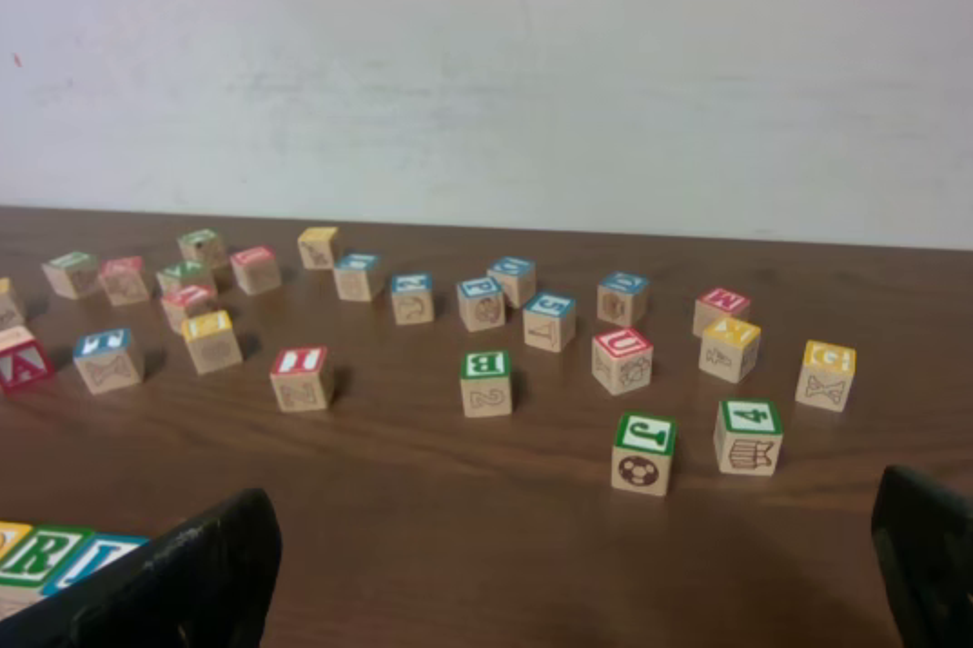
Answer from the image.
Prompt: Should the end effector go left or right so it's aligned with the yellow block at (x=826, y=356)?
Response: Right.

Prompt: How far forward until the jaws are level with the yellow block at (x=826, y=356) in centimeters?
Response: 25.9 cm.

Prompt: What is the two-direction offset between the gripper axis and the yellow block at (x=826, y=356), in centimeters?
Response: 16.8 cm right and 10.6 cm down.

